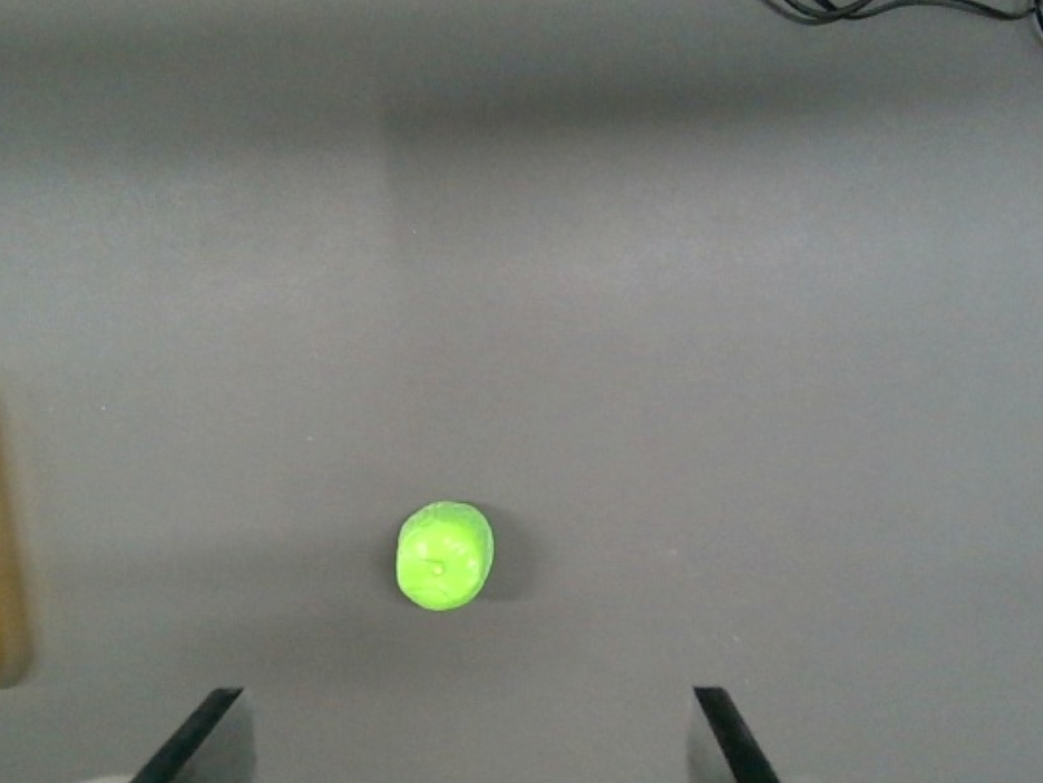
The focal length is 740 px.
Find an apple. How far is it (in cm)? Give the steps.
Position in the image: (443, 558)
Endpoints: (444, 502), (444, 609)
Apparent size = 609 - 502 = 107 px
Actual size ≈ 7.8 cm
Distance = focal length · actual size / apparent size = 740 · 7.8 / 107 = 53.9 cm
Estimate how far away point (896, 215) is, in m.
0.523
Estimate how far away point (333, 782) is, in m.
0.616
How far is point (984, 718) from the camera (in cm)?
58.0
